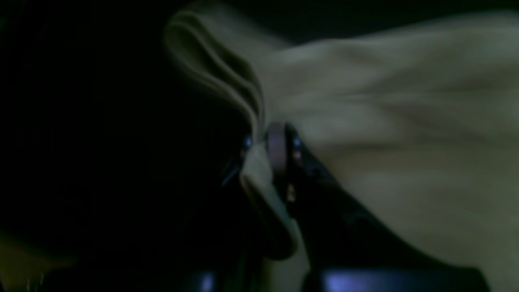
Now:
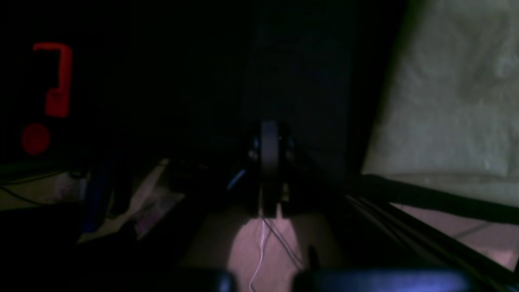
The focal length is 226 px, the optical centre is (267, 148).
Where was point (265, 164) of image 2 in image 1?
moved
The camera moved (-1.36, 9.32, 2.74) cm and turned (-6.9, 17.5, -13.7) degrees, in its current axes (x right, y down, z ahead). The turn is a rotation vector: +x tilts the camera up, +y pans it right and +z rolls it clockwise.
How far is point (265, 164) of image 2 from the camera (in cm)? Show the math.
In image 1: it moved, so can't triangulate
Estimated depth ≈ 9.4 cm
